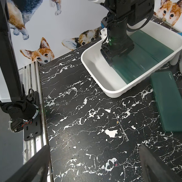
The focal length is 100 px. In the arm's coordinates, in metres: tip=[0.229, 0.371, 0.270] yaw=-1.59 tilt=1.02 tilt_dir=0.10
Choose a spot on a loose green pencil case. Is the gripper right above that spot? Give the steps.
Loose green pencil case: at (170, 102)
Where the gripper would land: (111, 156)
Offset right in the image ≈ 0.200 m
Offset up in the image ≈ 0.138 m
Image right, in the arm's axes = (cos(yaw), sin(yaw)) = (cos(-1.59), sin(-1.59)) = (-0.019, -1.000)
Image up, in the arm's axes = (-sin(yaw), cos(yaw)) = (1.000, -0.019)
Move = offset right · image right + offset up · image up = 0.200 · (-0.019, -1.000) + 0.138 · (1.000, -0.019) = (0.134, -0.203) m
Target = tip + move = (0.229, 0.371) + (0.134, -0.203) = (0.363, 0.168) m
Length of the move = √(0.134² + (-0.203)²) = 0.243 m
Lined up (within 0.02 m)? 0.243 ≥ 0.02, so no
